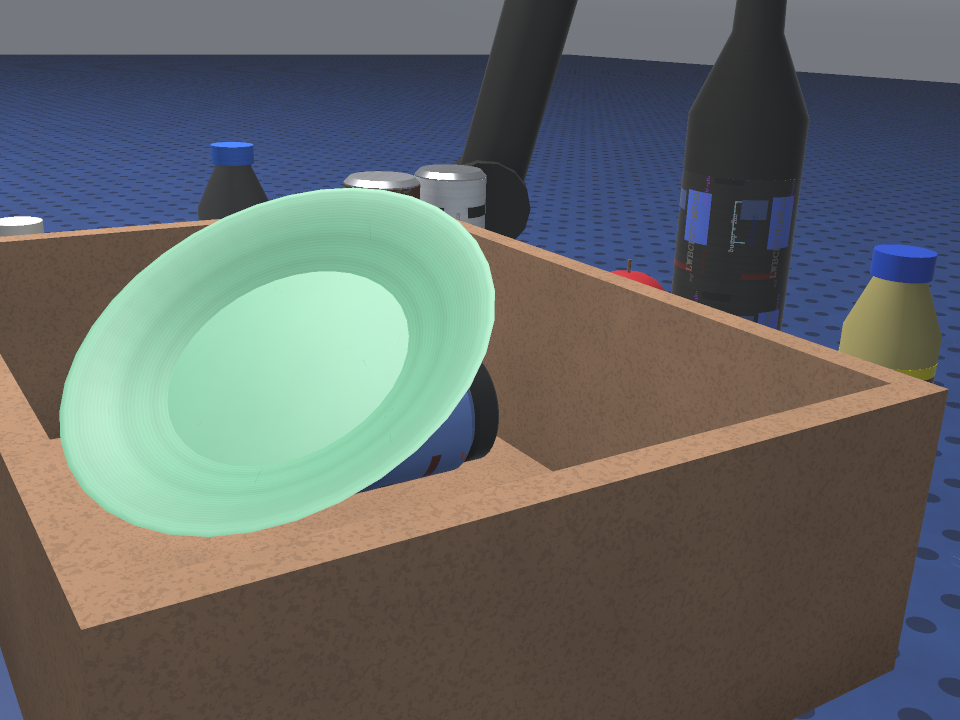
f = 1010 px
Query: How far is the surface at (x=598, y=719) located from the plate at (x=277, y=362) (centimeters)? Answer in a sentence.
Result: The 3D distance between the surface at (x=598, y=719) and the plate at (x=277, y=362) comes to 25.0 cm.
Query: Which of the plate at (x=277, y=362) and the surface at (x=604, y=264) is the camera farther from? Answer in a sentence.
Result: Between the plate at (x=277, y=362) and the surface at (x=604, y=264), the more distant from the lens is the surface at (x=604, y=264).
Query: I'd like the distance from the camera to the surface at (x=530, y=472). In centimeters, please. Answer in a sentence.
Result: As far as I can tell, the surface at (x=530, y=472) is 56.0 cm from the camera.
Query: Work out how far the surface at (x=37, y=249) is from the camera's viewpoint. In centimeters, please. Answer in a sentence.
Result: From the lens, the surface at (x=37, y=249) is about 54.8 cm away.
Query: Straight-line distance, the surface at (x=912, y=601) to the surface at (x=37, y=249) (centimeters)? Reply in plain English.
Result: Straight-line distance, the surface at (x=912, y=601) to the surface at (x=37, y=249): 47.5 cm.
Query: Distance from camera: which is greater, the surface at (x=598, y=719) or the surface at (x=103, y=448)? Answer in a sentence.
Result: Looking at the surface at (x=598, y=719) and the surface at (x=103, y=448), the one further back is the surface at (x=103, y=448).
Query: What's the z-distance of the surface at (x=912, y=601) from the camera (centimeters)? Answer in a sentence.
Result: The depth of the surface at (x=912, y=601) is 45.2 cm.
